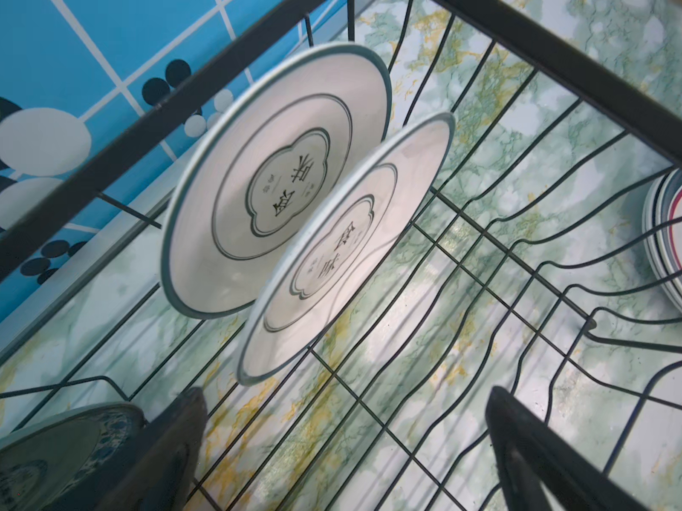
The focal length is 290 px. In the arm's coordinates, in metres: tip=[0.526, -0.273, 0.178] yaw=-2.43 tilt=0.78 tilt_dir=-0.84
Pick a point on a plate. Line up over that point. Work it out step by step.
Plate: pixel (307, 121)
Spot straight below the gripper: (343, 363)
Offset right in the image: about -0.019 m
Offset up in the image: about 0.123 m
Image right, in the arm's axes = (cos(yaw), sin(yaw)) = (cos(-2.43), sin(-2.43)) = (-0.757, -0.653)
Image up, in the arm's axes = (-sin(yaw), cos(yaw)) = (0.653, -0.757)
Move = offset right * image right + offset up * image up = -0.019 * (-0.757, -0.653) + 0.123 * (0.653, -0.757) = (0.095, -0.081) m
Target = tip + move = (0.526, -0.273) + (0.095, -0.081) = (0.621, -0.354) m
Distance to move = sqrt(0.095^2 + (-0.081)^2) = 0.125 m
Lined up before the move (within 0.02 m)? 0.125 >= 0.02, so no
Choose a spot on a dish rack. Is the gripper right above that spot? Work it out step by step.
Dish rack: pixel (512, 293)
Spot straight below the gripper: (343, 363)
Offset right in the image: about 0.154 m
Offset up in the image: about 0.053 m
Image right, in the arm's axes = (cos(yaw), sin(yaw)) = (cos(-2.43), sin(-2.43)) = (-0.757, -0.653)
Image up, in the arm's axes = (-sin(yaw), cos(yaw)) = (0.653, -0.757)
Move = offset right * image right + offset up * image up = 0.154 * (-0.757, -0.653) + 0.053 * (0.653, -0.757) = (-0.082, -0.141) m
Target = tip + move = (0.526, -0.273) + (-0.082, -0.141) = (0.444, -0.414) m
Distance to move = sqrt((-0.082)^2 + (-0.141)^2) = 0.163 m
Lined up (within 0.02 m)? 0.163 >= 0.02, so no
